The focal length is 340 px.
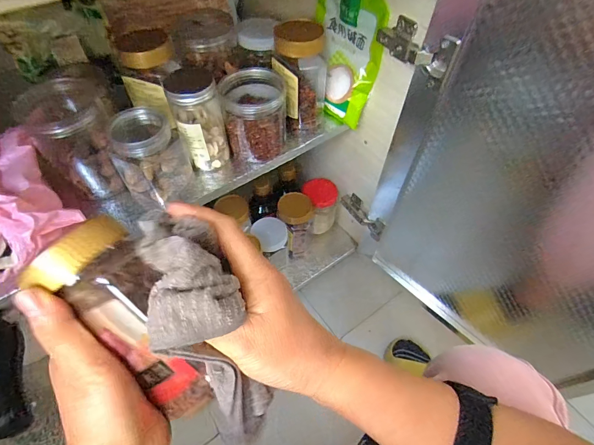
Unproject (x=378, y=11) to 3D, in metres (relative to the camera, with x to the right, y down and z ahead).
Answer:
(0.102, -0.264, 0.431)

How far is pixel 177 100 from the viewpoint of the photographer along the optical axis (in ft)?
1.315

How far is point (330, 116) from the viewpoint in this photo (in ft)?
1.756

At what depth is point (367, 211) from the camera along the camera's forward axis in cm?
66.5

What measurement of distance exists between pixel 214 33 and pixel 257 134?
0.156 m

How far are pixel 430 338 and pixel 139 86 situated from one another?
728 millimetres

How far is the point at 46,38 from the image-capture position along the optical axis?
0.483m

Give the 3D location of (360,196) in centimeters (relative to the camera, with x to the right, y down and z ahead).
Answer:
(12.3, -4.9, 66.7)

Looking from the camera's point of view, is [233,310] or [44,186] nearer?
[233,310]

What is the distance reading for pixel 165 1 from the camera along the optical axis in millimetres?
562

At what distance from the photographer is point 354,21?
0.468m

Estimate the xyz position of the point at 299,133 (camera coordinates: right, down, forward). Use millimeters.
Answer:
(4, -136, 527)

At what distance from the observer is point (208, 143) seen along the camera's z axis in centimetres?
45.3

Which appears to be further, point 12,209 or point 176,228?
point 12,209

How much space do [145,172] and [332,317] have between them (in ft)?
1.771

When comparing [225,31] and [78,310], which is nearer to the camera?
[78,310]

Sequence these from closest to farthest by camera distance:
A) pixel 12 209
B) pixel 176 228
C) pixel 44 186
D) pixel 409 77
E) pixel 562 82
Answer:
pixel 176 228, pixel 12 209, pixel 44 186, pixel 409 77, pixel 562 82

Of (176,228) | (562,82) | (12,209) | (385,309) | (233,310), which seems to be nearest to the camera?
(233,310)

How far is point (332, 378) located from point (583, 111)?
21.19 inches

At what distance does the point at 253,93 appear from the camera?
0.494 meters

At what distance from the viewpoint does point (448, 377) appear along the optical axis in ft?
1.005

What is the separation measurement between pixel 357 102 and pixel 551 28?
1.007 ft

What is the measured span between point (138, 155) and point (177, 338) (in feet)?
0.955
